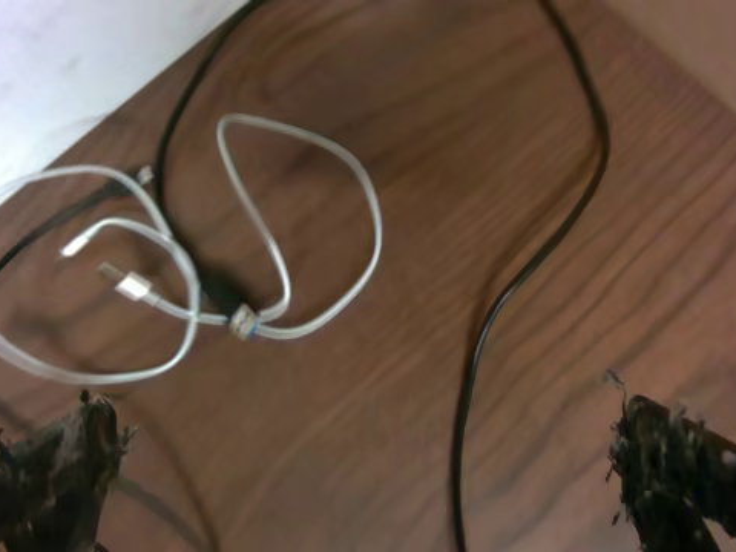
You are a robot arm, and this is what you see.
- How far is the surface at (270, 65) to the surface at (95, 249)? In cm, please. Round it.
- 16 cm
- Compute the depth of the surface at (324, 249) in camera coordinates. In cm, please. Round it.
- 28 cm
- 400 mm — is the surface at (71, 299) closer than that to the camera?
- Yep
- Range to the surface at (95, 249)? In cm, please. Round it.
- 29 cm
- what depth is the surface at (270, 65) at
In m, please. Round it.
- 0.31 m
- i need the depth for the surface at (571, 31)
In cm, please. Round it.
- 29 cm
